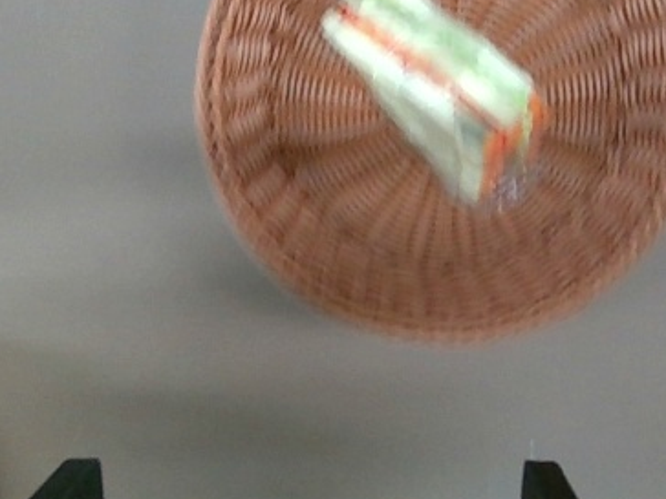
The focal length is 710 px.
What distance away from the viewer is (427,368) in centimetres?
52.0

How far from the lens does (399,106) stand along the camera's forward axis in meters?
0.390

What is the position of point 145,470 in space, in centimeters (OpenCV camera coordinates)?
(-14.7, 17.4, 56.8)

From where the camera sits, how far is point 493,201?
0.461 metres

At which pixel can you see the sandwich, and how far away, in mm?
[440,110], 348 mm

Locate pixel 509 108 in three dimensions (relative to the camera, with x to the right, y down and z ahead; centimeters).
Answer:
(8.3, -6.6, 32.7)

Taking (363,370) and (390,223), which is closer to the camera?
(390,223)

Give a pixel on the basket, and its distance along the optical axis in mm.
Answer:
(311,225), 466 mm

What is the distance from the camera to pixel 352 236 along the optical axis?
47.4cm

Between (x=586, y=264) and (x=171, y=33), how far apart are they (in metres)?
0.301

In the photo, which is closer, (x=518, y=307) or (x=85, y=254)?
(x=518, y=307)

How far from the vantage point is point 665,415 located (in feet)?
1.697

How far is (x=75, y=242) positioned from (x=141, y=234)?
4.8 cm

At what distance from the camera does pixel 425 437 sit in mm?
539

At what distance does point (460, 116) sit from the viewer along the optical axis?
33.9 centimetres

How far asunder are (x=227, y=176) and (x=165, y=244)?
10.4cm

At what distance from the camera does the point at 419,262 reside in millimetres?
475

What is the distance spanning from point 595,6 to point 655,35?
4.2 cm
